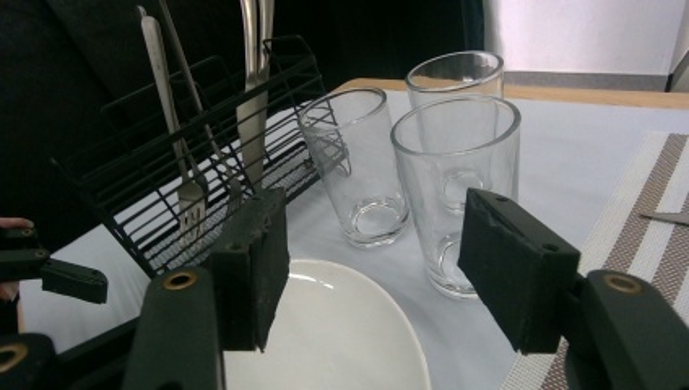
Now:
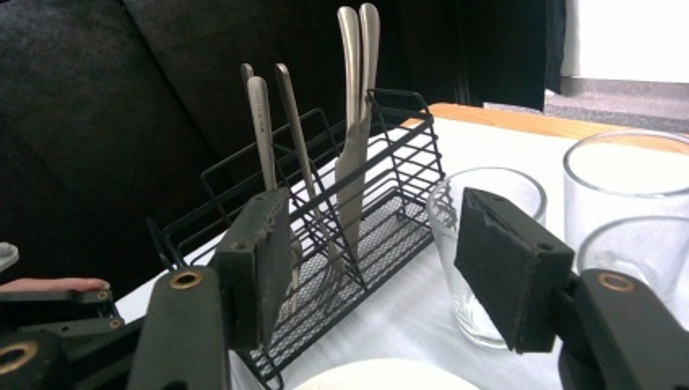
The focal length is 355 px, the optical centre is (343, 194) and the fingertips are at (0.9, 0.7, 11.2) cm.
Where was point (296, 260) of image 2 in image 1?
[202, 194]
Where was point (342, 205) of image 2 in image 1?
[243, 145]
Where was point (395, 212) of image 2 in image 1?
[294, 152]
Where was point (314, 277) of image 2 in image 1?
[217, 210]
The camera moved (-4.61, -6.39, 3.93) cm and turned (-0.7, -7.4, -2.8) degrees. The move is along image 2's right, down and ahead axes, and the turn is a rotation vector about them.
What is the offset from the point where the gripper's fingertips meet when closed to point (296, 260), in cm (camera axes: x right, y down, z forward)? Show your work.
Same point in image 1: (202, 194)
Lens distortion: small
With the camera's turn undone = (202, 194) rotated by (0.7, 7.4, 2.8) degrees = (253, 184)
Shift in y = 184 - 260 = -76 px
Pixels from centre = 184 - 194 = -10 px
Depth = (focal length * move down - pixels from centre * move ahead) / shift = (355 * (-6.39) - (-10) * 3.93) / (-76) = (-2268.45 - (-39.3)) / (-76) = -2229.15 / (-76) = 29.3 cm
Right of the camera = (x - centre x) * depth / focal length = (296 - 343) * 29.3 / 355 = -3.9 cm
Down from the camera = (y - centre y) * depth / focal length = (260 - 194) * 29.3 / 355 = 5.4 cm
Offset = (right, down, depth) - fingertips = (-3.9, 5.4, 29.3) - (0.9, 0.7, 11.2) = (-4.8, 4.7, 18.1) cm
Would the fingertips close on that exact spot? no
